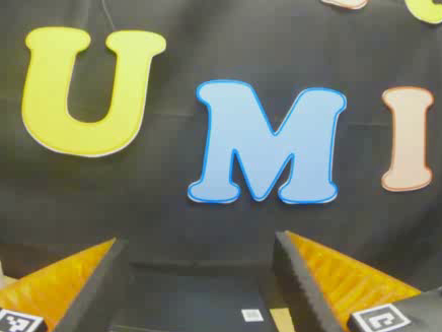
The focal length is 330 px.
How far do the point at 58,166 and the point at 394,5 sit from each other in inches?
41.69

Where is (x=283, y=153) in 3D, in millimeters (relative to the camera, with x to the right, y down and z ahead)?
(147, -29, 755)

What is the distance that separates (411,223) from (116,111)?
0.870 meters

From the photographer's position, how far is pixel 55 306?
9.2 centimetres

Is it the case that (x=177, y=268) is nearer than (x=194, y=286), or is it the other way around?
(x=194, y=286)

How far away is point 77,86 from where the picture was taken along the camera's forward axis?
68.6cm

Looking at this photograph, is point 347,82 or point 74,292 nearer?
point 74,292

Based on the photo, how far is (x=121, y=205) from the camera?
716mm

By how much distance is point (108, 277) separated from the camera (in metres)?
0.122

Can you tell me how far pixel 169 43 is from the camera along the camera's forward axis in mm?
707

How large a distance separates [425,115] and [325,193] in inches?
15.59

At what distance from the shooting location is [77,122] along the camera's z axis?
0.682 m

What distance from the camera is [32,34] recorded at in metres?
0.643

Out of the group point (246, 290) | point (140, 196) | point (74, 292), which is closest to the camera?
point (74, 292)

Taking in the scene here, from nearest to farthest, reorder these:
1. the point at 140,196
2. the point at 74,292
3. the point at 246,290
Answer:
1. the point at 74,292
2. the point at 246,290
3. the point at 140,196

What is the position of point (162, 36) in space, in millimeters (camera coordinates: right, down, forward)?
(-138, -346, 701)

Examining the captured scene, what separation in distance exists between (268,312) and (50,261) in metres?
0.537

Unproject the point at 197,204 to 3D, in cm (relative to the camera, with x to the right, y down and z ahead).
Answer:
(-5.3, 10.2, 74.1)

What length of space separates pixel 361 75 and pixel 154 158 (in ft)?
1.897

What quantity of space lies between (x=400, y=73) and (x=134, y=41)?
2.389 feet

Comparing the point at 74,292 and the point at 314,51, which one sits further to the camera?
the point at 314,51

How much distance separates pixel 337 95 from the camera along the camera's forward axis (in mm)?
759

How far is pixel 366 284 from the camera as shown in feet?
0.343
